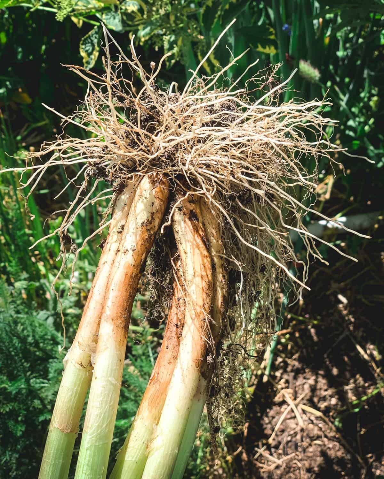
width of the sunlit leaf located at (90, 47) in scene - 2.7 cm
measured depth of the sunlit leaf located at (90, 47) - 81.4 cm
length (the sunlit leaf located at (90, 47)) - 5.5 cm
